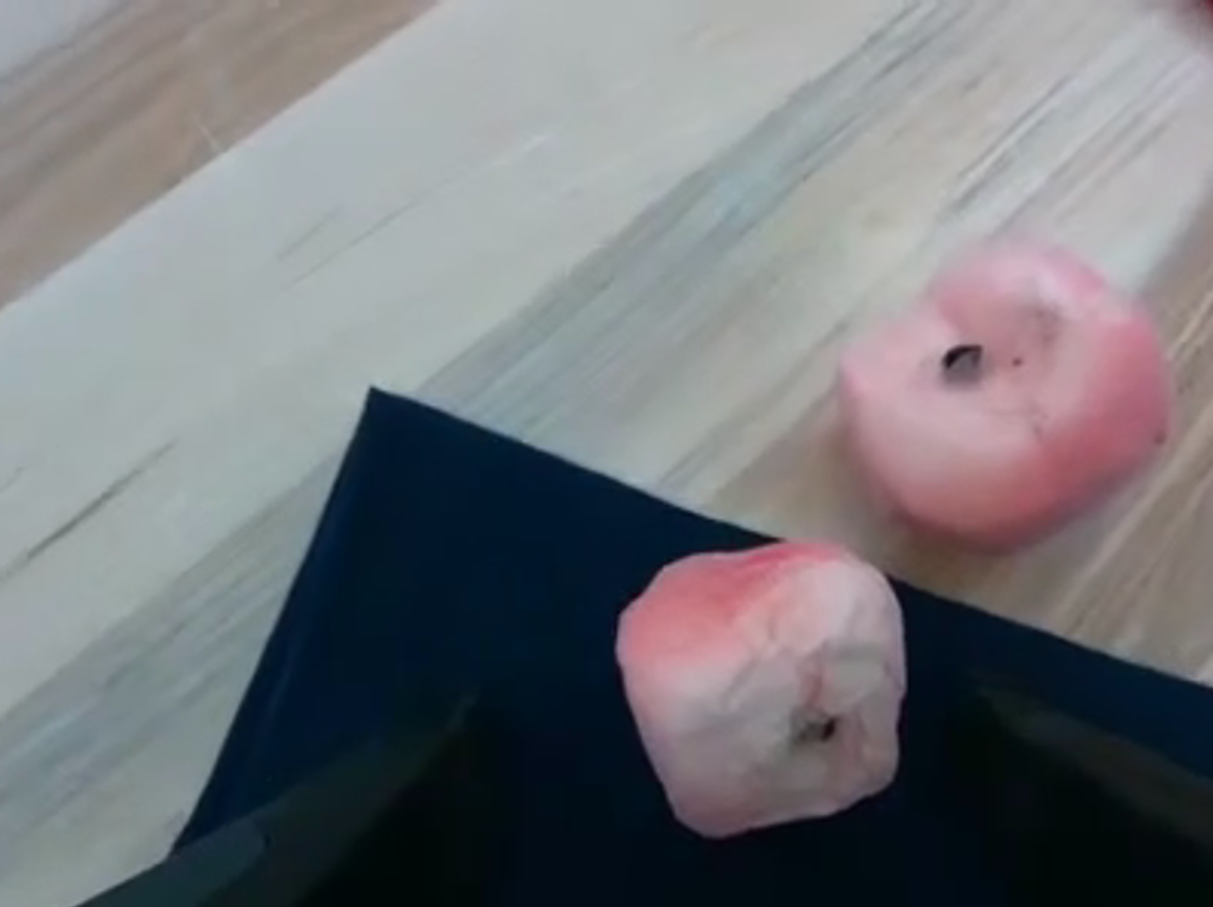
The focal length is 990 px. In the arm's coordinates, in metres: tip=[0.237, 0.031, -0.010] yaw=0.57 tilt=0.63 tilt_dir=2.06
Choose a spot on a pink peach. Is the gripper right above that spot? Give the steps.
Pink peach: pixel (765, 688)
Going straight down, the gripper lands at: (715, 731)
Error right in the picture ~ 0.001 m
Error up in the picture ~ 0.002 m
Picture right, in the arm's axes = (cos(yaw), sin(yaw)) = (cos(0.57), sin(0.57)) = (0.842, 0.540)
Picture up, in the arm's axes = (-sin(yaw), cos(yaw)) = (-0.540, 0.842)
Move = error right * picture right + error up * picture up = 0.001 * (0.842, 0.540) + 0.002 * (-0.540, 0.842) = (0.000, 0.002) m
Goal = tip + move = (0.237, 0.031) + (0.000, 0.002) = (0.237, 0.033) m
Distance to move = sqrt(0.000**2 + 0.002**2) = 0.002 m
Lined up (within 0.02 m)? 0.002 < 0.02, so yes
